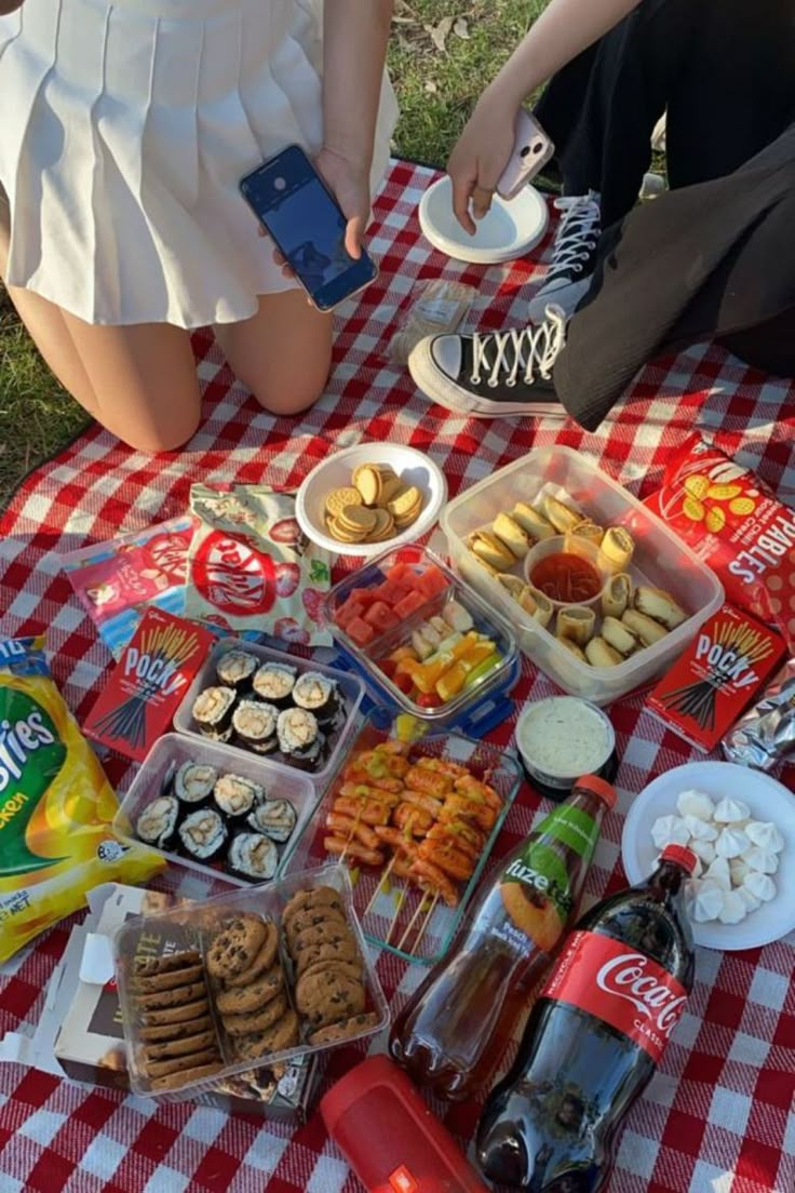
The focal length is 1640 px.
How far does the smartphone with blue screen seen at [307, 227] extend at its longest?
Approximately 0.14 metres
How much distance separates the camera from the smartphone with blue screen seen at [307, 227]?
Approximately 1.46 metres
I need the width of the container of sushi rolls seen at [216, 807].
Approximately 0.11 metres
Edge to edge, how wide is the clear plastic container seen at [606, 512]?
Approximately 0.18 metres
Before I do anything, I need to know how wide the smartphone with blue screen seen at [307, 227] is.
Approximately 0.06 metres
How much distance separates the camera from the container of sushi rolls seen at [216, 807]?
Approximately 1.43 metres
